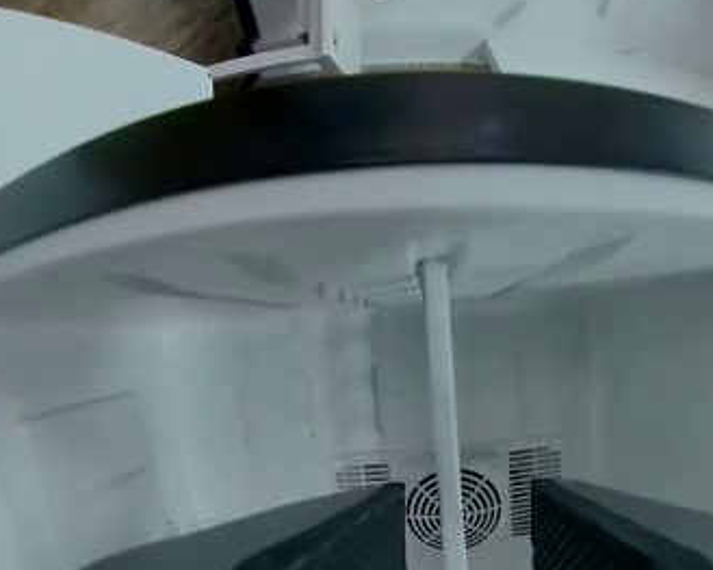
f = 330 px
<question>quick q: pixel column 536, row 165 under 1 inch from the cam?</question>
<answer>no</answer>
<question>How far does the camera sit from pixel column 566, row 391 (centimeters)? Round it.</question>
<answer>22</answer>
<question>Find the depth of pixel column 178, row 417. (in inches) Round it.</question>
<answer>11</answer>
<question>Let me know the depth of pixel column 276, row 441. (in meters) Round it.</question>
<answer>0.27</answer>
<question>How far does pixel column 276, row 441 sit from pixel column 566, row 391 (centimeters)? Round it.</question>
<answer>25</answer>
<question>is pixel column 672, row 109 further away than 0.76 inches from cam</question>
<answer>yes</answer>
